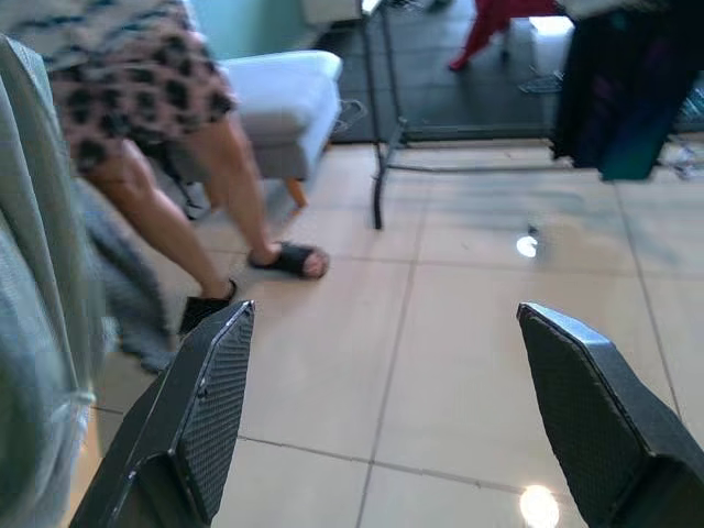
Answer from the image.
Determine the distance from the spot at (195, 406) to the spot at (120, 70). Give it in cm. Measured point to point, the spot at (195, 406) and the spot at (120, 70) are 82.0cm apart.
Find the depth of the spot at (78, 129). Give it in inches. The spot at (78, 129) has a depth from the camera of 29.8in.
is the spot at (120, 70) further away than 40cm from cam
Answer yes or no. Yes
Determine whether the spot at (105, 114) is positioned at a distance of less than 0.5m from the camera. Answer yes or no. No
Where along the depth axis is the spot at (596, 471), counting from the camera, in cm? Along the camera's viewing axis, the spot at (596, 471) is 7.9cm out.
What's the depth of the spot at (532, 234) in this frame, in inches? From the viewpoint of this photo, the spot at (532, 234) is 48.0in away.
